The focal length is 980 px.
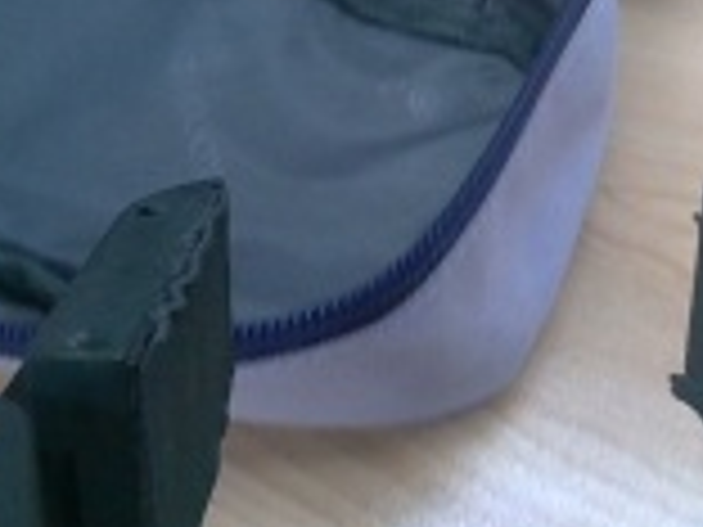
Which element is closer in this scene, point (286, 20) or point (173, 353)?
point (173, 353)

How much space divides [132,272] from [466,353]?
75mm

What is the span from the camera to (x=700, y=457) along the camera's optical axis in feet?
0.521

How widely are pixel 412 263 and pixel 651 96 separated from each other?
0.090 metres

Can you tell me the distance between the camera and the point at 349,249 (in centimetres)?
17.7

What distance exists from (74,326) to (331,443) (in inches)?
3.85

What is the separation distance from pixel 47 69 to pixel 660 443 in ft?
0.474

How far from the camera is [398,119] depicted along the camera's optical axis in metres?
0.190

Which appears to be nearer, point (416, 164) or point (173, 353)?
point (173, 353)

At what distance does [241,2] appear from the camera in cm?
21.2

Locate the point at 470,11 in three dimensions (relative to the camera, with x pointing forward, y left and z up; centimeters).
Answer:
(20.1, -2.5, 5.3)

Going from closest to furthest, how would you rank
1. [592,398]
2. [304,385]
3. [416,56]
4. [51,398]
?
1. [51,398]
2. [304,385]
3. [592,398]
4. [416,56]

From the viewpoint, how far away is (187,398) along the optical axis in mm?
84

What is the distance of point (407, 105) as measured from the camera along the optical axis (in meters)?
0.192

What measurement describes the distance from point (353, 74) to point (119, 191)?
0.052 m

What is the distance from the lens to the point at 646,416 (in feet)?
0.536

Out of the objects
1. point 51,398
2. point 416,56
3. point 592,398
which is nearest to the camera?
point 51,398

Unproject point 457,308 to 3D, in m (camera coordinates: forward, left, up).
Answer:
(0.141, -0.015, -0.006)

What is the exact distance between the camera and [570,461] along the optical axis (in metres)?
0.161

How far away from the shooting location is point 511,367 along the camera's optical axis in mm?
160

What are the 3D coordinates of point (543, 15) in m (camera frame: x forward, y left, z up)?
(0.193, -0.039, 0.050)

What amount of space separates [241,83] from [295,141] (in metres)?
0.020
